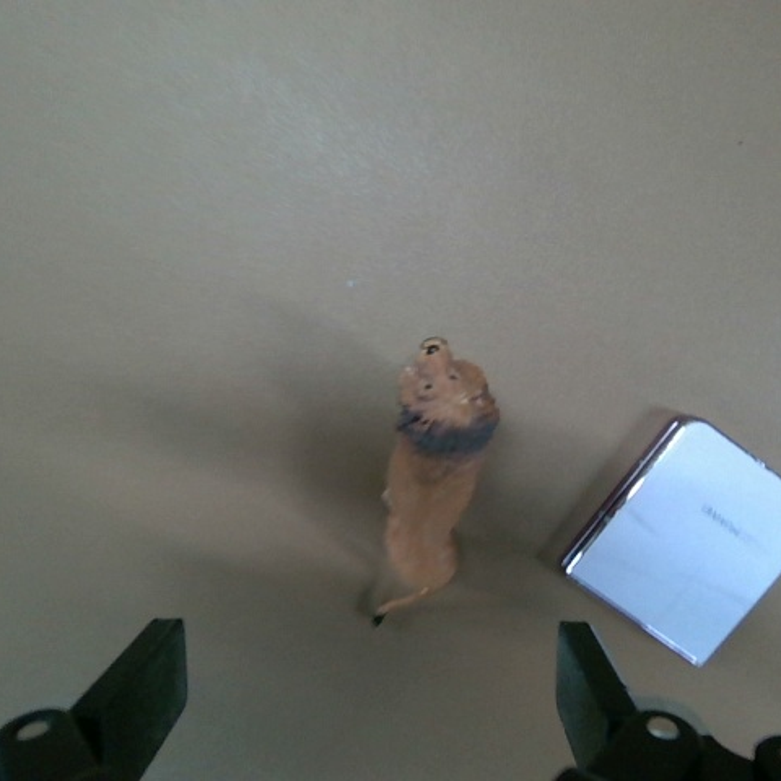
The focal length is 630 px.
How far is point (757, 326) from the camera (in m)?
0.27
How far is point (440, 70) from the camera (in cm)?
24.8
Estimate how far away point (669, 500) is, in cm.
27.7
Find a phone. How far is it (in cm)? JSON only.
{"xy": [693, 537], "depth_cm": 28.1}
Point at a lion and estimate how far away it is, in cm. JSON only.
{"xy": [433, 488], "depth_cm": 23.7}
